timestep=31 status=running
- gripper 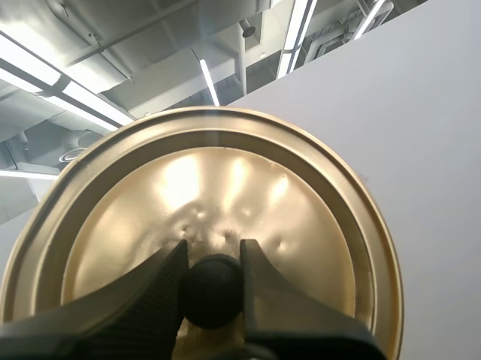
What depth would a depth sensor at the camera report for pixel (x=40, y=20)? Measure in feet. 4.9
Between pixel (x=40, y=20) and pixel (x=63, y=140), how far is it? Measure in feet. 6.3
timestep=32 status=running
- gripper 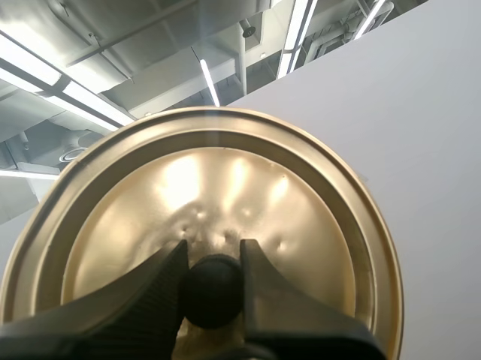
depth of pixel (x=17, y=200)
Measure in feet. 11.4
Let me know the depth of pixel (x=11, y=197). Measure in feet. 11.2
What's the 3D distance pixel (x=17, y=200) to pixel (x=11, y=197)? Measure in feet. 0.3
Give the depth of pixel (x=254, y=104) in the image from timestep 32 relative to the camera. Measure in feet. 1.2
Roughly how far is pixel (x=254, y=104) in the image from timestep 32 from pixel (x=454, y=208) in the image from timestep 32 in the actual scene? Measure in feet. 0.9
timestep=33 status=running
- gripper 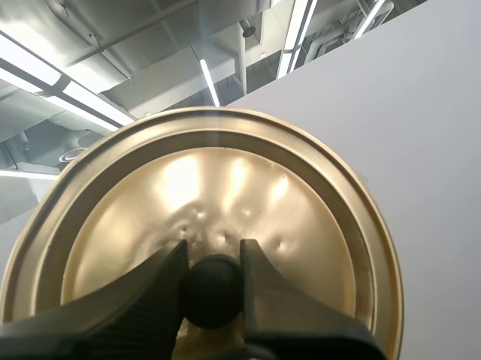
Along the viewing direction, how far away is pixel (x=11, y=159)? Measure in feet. 9.4
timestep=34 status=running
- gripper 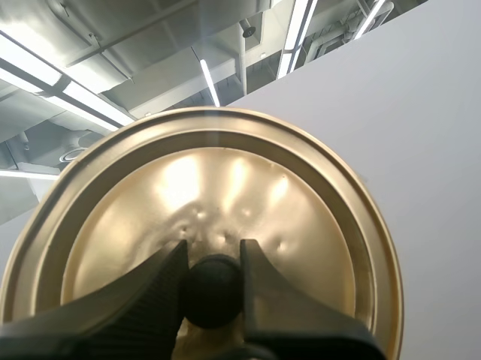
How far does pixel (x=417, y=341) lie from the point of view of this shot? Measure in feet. 1.2
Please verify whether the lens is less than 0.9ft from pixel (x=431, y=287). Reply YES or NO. NO
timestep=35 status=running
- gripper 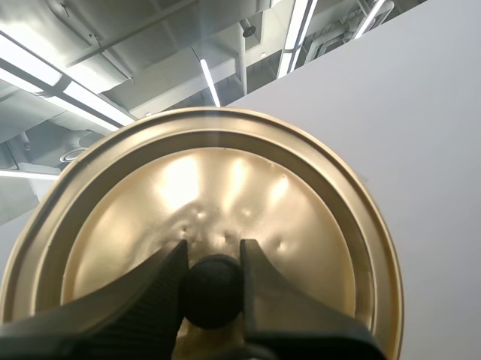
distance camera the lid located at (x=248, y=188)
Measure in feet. 0.5
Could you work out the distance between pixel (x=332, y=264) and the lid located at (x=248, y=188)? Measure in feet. 0.2
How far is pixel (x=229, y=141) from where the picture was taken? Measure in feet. 0.5
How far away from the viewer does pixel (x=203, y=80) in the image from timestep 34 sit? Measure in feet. 12.0
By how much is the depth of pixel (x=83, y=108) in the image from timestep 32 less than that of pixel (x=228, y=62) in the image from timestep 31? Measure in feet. 4.4
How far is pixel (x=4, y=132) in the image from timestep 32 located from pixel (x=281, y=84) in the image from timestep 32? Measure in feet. 8.9
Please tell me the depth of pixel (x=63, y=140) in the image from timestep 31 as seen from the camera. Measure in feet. 10.3
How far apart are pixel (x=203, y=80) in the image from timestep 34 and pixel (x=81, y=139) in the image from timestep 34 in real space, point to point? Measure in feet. 5.2
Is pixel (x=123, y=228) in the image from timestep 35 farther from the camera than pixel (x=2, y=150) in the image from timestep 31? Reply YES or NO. NO
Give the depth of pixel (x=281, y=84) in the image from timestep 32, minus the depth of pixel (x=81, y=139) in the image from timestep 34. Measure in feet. -9.6
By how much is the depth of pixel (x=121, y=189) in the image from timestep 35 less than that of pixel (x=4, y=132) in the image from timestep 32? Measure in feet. 7.0
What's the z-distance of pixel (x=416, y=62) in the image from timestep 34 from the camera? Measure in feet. 1.2
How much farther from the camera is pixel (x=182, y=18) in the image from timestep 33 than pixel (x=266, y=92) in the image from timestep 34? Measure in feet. 5.3
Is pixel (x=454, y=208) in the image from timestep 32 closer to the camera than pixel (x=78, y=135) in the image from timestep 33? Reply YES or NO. YES
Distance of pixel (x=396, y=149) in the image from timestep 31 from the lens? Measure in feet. 1.2
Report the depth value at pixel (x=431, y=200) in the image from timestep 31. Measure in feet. 1.2
